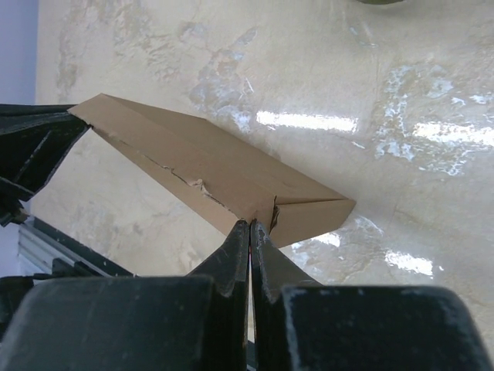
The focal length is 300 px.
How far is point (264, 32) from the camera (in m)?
0.31
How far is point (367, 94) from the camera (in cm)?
25.6
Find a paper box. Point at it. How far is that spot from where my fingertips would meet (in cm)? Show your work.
Where the fingertips would meet: at (250, 226), depth: about 14.9 cm
Paper box: at (221, 177), depth: about 17.8 cm
Ahead = object depth - fingertip depth = 17.8 - 14.9 = 2.9 cm
Right of the fingertips: about -1.7 cm
Down from the fingertips: about -2.5 cm
Straight-line distance = sqrt(ahead^2 + right^2 + down^2) = sqrt(2.9^2 + (-1.7)^2 + (-2.5)^2) = 4.2 cm
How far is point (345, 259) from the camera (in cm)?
27.2
